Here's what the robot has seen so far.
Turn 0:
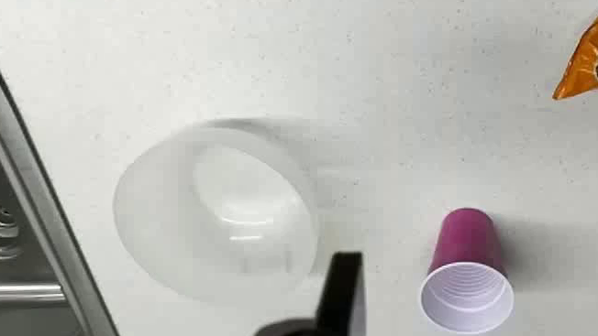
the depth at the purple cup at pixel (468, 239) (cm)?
64.8 cm

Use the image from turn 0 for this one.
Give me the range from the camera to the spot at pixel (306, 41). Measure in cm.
64.5 cm

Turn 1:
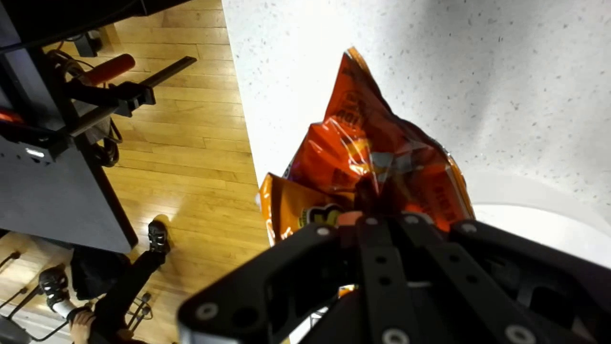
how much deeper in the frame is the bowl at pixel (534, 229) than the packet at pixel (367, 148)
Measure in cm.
16.7 cm

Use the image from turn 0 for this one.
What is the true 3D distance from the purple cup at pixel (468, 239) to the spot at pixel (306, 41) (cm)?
24.6 cm

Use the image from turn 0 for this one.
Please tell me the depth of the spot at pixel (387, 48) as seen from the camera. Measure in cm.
63.2 cm

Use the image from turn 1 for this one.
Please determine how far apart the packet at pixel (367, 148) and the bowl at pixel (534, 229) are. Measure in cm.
25.2 cm

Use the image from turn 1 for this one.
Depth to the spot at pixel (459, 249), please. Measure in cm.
10.2 cm

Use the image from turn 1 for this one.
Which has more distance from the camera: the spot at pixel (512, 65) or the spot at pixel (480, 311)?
the spot at pixel (512, 65)

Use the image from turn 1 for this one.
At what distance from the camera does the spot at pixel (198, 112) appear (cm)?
150.8 cm

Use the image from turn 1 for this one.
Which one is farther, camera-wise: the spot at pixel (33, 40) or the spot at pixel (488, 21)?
the spot at pixel (33, 40)

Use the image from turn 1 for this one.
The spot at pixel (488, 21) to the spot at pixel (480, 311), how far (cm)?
23.0 cm

